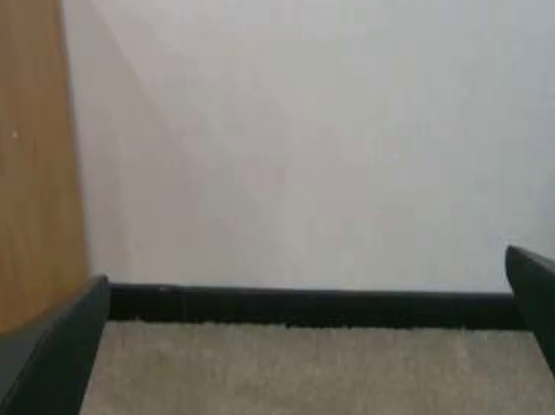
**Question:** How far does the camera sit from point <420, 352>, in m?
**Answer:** 0.764 meters

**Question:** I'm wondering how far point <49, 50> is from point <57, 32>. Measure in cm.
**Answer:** 3.2 centimeters

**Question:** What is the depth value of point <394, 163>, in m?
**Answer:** 0.728 meters

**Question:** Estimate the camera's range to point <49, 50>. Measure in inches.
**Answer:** 25.3 inches

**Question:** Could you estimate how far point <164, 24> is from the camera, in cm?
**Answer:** 68.1 centimeters

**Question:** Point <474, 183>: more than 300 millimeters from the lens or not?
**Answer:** yes

